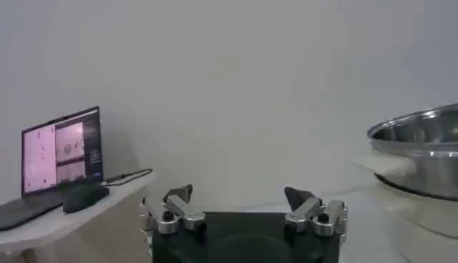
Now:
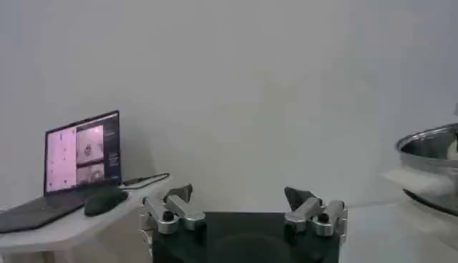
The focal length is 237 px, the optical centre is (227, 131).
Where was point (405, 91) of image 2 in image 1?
[379, 82]
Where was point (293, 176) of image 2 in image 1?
[276, 168]
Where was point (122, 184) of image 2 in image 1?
[104, 181]
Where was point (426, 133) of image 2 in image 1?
[395, 121]
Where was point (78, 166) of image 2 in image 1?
[58, 164]
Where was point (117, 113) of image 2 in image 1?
[96, 109]
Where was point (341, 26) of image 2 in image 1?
[318, 20]
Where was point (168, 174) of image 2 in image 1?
[151, 170]
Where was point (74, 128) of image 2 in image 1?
[53, 126]
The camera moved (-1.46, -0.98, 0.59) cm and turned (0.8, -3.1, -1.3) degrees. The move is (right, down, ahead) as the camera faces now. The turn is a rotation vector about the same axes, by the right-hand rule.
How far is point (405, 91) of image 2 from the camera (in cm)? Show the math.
In image 1: (379, 82)
Lens distortion: small
Corrected for the turn = (379, 82) rotated by (-0.8, 3.1, 1.3) degrees = (398, 87)
Parallax in x = 398 − 405 = -7 px, too small to triangulate
Depth ≈ 61.7 cm
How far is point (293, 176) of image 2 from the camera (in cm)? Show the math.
In image 1: (276, 168)
Lens distortion: small
Corrected for the turn = (276, 168) rotated by (-0.8, 3.1, 1.3) degrees = (289, 173)
Parallax in x = 289 − 293 = -4 px, too small to triangulate
Depth ≈ 73.4 cm
